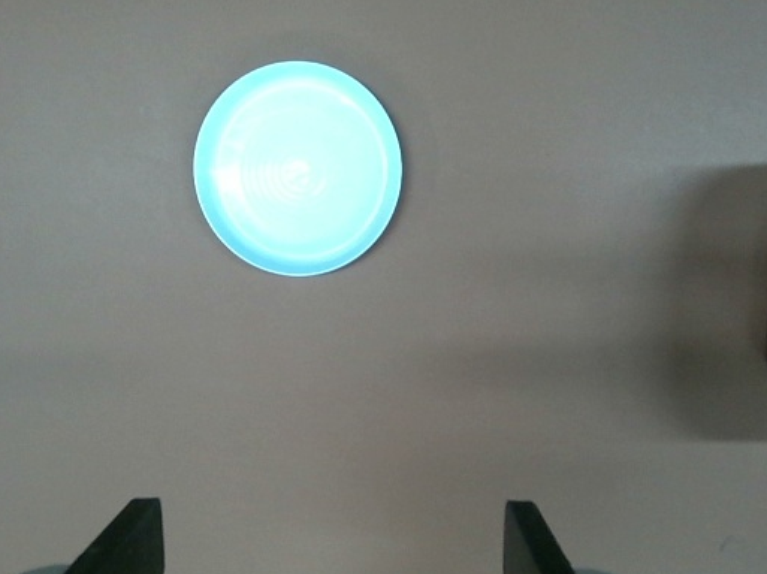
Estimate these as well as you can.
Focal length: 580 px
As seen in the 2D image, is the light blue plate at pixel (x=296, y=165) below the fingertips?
No.

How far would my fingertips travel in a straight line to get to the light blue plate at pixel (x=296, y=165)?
Around 41.1 cm, I'd say.

